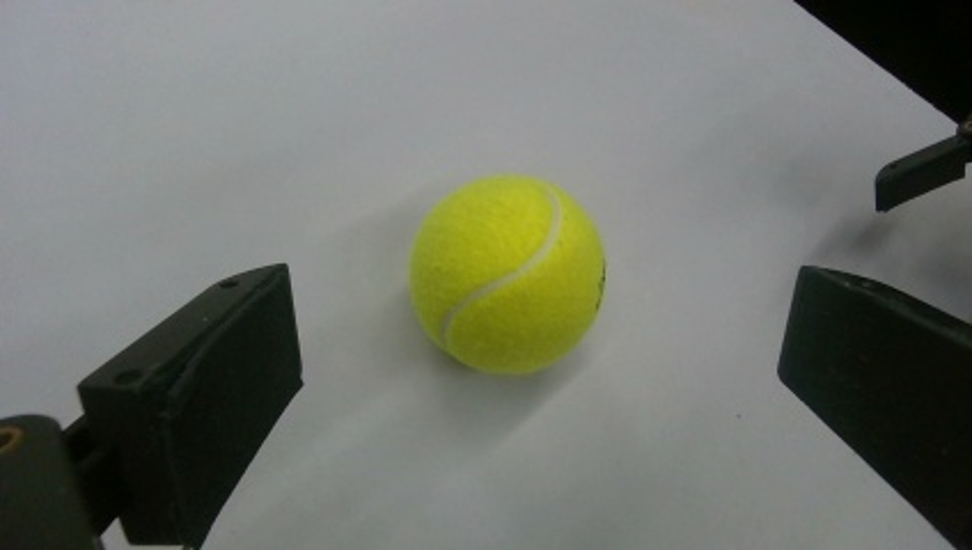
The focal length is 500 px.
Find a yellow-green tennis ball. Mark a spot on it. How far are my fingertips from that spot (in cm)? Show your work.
Where the fingertips would meet: pixel (530, 284), depth: about 11.2 cm
Yellow-green tennis ball: pixel (507, 253), depth: about 14.1 cm
Forward = object depth - fingertip depth = 14.1 - 11.2 = 2.9 cm
Right of the fingertips: about -0.4 cm
Down from the fingertips: about -0.8 cm
Total distance = sqrt(forward^2 + right^2 + down^2) = sqrt(2.9^2 + (-0.4)^2 + (-0.8)^2) = 3.0 cm
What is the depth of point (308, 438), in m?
0.162
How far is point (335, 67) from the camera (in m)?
0.242
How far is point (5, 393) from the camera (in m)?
0.148
